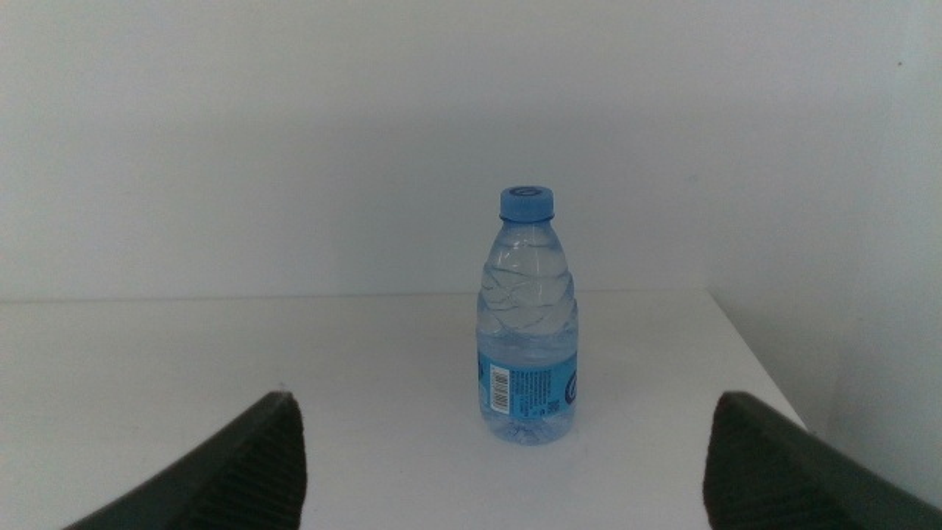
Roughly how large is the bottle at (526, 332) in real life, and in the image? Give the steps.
Physical size: about 16.2 cm
Edge pixels: (526, 186), (526, 443)
Size in pixels = 443 - 186 = 257 px
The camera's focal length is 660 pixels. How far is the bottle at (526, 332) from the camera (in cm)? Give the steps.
Depth = focal length * physical size / size in pixels = 660 * 16.2 / 257 = 41.6 cm
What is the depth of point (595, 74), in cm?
55.9
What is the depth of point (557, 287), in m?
0.40
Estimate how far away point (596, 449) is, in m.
0.42
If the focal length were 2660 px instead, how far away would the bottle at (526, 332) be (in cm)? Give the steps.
Depth = focal length * physical size / size in pixels = 2660 * 16.2 / 257 = 167.7 cm
